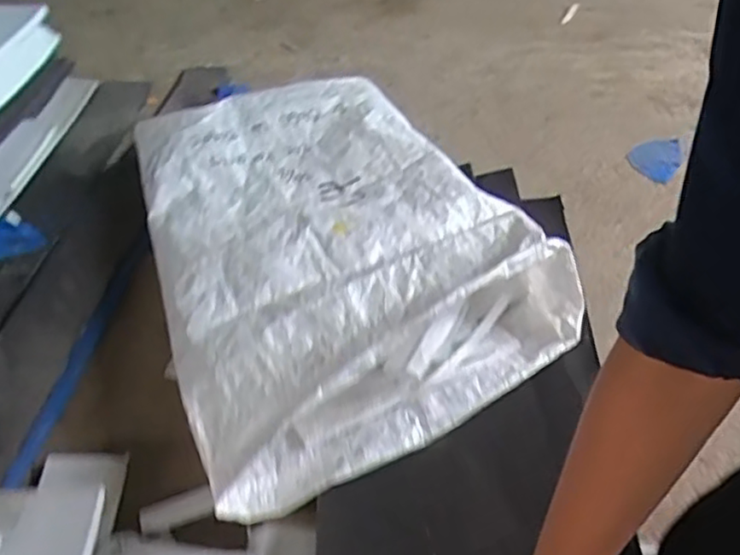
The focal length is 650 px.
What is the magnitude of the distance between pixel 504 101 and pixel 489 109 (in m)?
0.051

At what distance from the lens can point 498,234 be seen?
0.792 metres

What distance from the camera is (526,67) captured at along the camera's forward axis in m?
1.554

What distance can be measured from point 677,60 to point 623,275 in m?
0.710

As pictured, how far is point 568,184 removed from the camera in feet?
3.903

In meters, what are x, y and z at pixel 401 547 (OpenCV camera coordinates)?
(0.031, 0.265, 0.645)

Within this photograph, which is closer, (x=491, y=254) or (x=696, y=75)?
(x=491, y=254)

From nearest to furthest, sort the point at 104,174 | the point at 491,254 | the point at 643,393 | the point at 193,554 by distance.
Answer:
the point at 643,393 → the point at 193,554 → the point at 491,254 → the point at 104,174

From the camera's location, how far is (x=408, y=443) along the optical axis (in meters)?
0.715

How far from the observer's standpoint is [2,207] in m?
1.182

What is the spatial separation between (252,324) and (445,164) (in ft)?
1.296

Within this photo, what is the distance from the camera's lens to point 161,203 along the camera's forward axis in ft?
3.261

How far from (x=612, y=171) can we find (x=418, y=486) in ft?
2.558

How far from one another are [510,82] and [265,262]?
91.0 cm

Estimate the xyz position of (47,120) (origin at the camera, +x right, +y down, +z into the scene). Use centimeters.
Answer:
(-66.1, -32.1, 131.0)

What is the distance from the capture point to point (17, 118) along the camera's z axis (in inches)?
48.05

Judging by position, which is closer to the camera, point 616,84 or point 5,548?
point 5,548

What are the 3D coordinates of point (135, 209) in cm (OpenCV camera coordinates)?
(-53.2, -15.4, 145.9)

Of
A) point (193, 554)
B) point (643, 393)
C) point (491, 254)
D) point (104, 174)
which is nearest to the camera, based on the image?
point (643, 393)

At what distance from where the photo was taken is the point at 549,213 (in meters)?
1.079

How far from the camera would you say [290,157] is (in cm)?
105.8

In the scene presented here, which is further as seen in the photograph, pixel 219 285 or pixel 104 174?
pixel 104 174

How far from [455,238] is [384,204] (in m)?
0.146
